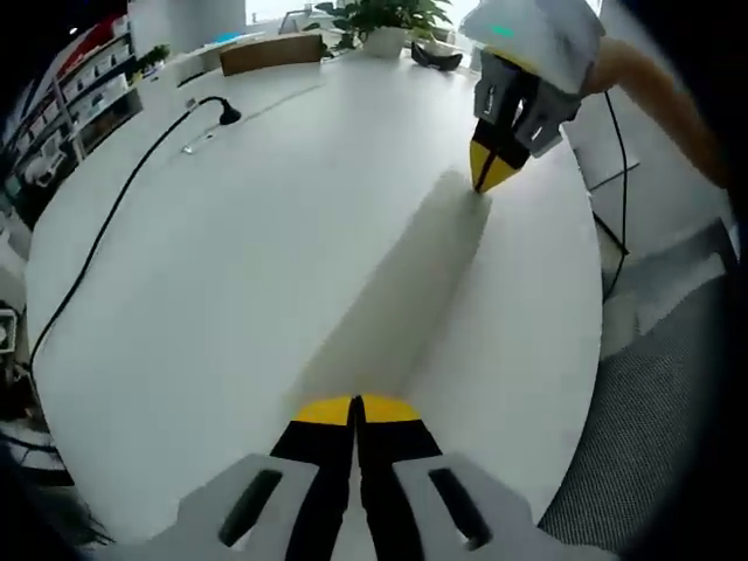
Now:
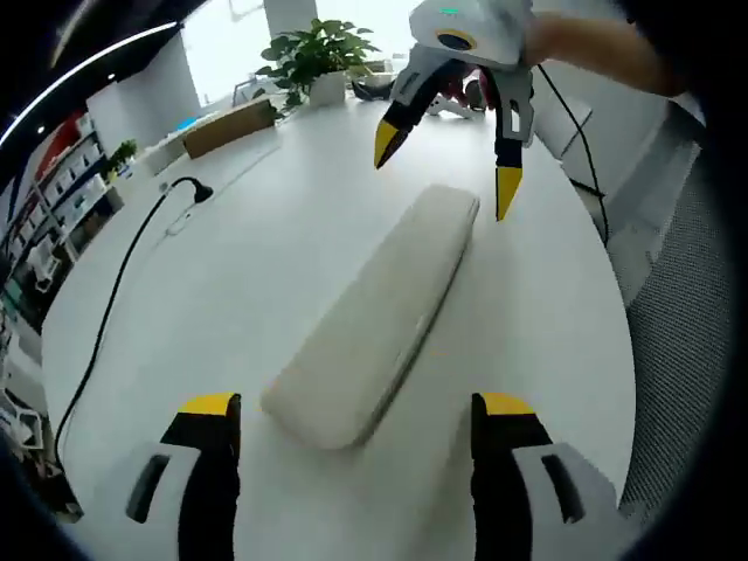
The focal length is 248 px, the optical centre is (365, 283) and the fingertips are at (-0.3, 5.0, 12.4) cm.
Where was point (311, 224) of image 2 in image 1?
[339, 182]
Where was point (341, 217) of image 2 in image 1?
[371, 182]
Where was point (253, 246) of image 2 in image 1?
[273, 189]
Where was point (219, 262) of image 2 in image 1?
[233, 198]
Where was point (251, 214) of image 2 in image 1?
[277, 152]
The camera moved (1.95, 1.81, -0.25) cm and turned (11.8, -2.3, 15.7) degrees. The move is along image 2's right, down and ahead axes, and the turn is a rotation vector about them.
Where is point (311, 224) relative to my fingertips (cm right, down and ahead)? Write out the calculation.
Match in image 1: (339, 182)
Lens distortion: too large to triangulate
Depth: about 25.0 cm
Right of the camera: about -5.7 cm
Down from the camera: about -6.1 cm
From the fingertips = (right, down, depth) - fingertips = (-5.7, -6.1, 25.0) - (-0.3, 5.0, 12.4) = (-5.4, -11.1, 12.6) cm
Would the fingertips close on that exact spot? no
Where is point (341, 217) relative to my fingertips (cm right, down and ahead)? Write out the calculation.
Match in image 1: (371, 182)
Lens distortion: too large to triangulate
Depth: about 25.1 cm
Right of the camera = (x - centre x) * depth / focal length = (341 - 365) * 25.1 / 248 = -2.4 cm
Down from the camera = (y - centre y) * depth / focal length = (217 - 283) * 25.1 / 248 = -6.7 cm
From the fingertips = (right, down, depth) - fingertips = (-2.4, -6.7, 25.1) - (-0.3, 5.0, 12.4) = (-2.1, -11.7, 12.7) cm
Would the fingertips close on that exact spot? no
